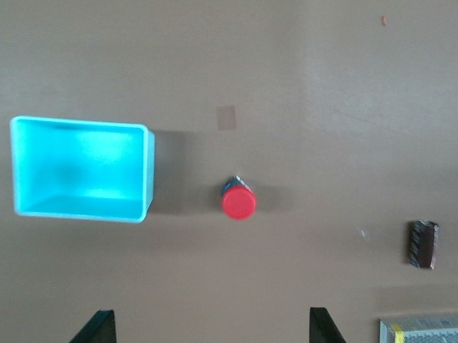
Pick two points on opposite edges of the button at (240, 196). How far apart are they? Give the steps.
Physical size ~ 3.9 cm
Edge pixels: (224, 213), (249, 188)
Apparent size = sqrt((249 - 224)**2 + (213 - 188)**2) = 35 px
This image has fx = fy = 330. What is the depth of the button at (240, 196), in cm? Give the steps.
Distance = focal length * physical size / apparent size = 330 * 3.9 / 35 = 36.8 cm
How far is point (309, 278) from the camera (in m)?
0.465
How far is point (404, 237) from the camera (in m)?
0.459
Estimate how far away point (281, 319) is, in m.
0.475
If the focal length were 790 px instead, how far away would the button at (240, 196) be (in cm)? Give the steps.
Distance = focal length * physical size / apparent size = 790 * 3.9 / 35 = 88.0 cm
